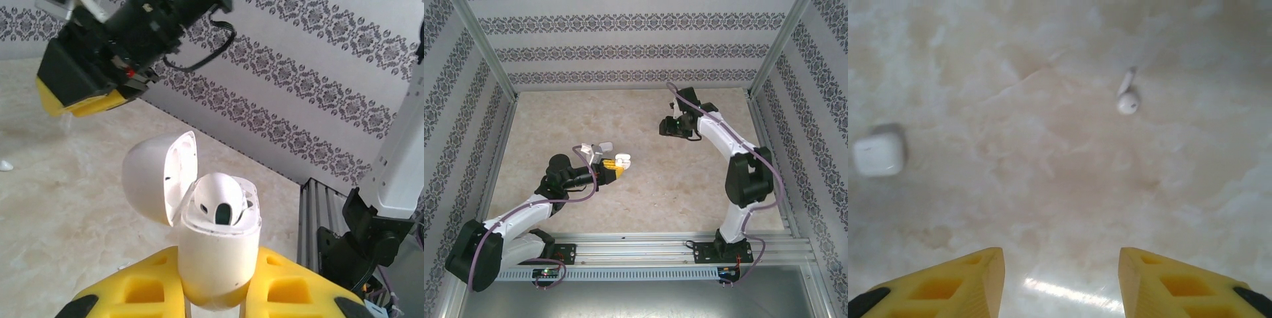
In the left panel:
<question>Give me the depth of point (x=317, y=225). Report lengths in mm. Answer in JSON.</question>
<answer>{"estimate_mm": 572}</answer>
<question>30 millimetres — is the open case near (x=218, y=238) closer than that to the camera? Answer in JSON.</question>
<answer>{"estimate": false}</answer>
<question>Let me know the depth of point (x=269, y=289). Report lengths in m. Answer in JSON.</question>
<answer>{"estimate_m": 0.068}</answer>
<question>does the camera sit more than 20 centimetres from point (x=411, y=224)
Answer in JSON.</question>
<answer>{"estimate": true}</answer>
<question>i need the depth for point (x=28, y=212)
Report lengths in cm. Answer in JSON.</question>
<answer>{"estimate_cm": 33.2}</answer>
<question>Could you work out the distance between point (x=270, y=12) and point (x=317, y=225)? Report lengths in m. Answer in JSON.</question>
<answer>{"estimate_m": 0.477}</answer>
